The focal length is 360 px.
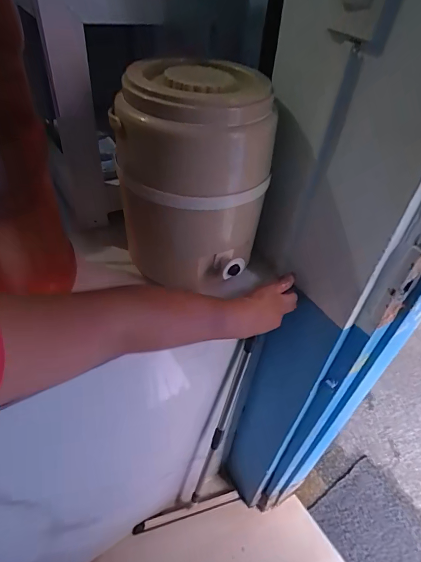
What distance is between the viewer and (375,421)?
5.025 ft

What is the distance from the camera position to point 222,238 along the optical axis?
1.948 ft

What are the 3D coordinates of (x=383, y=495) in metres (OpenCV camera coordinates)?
(0.628, 0.779, 1.312)

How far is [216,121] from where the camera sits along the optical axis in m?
0.39

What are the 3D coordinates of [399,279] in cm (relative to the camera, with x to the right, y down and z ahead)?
(24.1, -0.2, 46.1)

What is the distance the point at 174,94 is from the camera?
0.39 metres

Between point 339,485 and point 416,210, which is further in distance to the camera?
point 339,485

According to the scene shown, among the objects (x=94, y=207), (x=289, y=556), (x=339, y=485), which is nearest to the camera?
(x=94, y=207)

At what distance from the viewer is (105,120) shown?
66.0 cm

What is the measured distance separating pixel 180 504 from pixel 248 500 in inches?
8.10

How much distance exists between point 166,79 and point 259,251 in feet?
1.06

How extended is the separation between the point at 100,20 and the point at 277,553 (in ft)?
4.35

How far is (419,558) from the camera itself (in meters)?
1.18

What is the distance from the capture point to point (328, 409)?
2.288ft

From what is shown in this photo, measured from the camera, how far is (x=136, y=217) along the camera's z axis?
633 millimetres

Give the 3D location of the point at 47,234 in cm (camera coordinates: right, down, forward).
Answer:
(-23.5, -6.7, 52.0)

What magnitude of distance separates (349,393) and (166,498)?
2.066ft

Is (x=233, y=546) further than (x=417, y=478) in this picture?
No

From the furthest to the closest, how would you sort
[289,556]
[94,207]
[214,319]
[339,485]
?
[339,485], [289,556], [94,207], [214,319]

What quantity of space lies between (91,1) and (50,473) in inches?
26.26

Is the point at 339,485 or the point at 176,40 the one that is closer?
the point at 176,40

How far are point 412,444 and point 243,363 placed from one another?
1214 mm

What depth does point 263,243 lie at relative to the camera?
634mm
